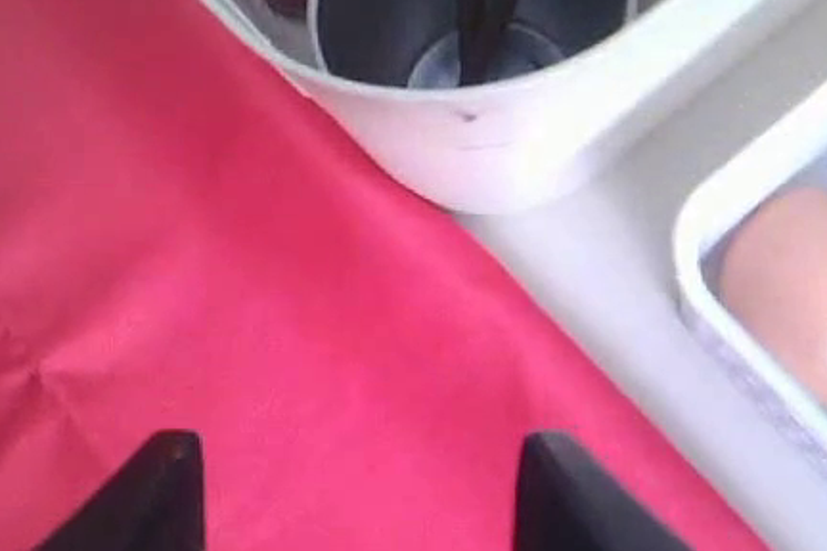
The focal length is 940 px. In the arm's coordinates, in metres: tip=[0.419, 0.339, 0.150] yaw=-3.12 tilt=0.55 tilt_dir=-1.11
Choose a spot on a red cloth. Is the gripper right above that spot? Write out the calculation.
Red cloth: at (56, 228)
Spot straight below the gripper: (481, 419)
Offset right in the picture ≈ -0.143 m
Offset up in the picture ≈ 0.059 m
Picture right, in the arm's axes = (cos(yaw), sin(yaw)) = (cos(-3.12), sin(-3.12)) = (-1.000, -0.022)
Picture up, in the arm's axes = (-sin(yaw), cos(yaw)) = (0.022, -1.000)
Move = offset right · picture right + offset up · picture up = -0.143 · (-1.000, -0.022) + 0.059 · (0.022, -1.000) = (0.144, -0.056) m
Goal = tip + move = (0.419, 0.339) + (0.144, -0.056) = (0.563, 0.283) m
Distance to move = √(0.144² + (-0.056)²) = 0.155 m
Lined up (within 0.02 m)? 0.155 ≥ 0.02, so no
